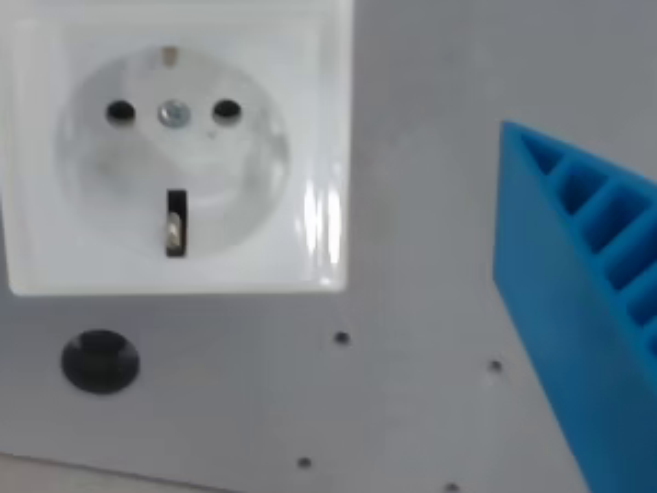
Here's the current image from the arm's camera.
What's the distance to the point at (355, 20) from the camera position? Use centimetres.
26.5 cm

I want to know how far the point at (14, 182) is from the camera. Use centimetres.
22.7 cm

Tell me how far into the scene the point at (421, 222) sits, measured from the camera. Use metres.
0.290 m

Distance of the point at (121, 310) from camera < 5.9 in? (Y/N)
N

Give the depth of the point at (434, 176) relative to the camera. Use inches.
11.2 in

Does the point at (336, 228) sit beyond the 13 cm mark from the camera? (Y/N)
Y

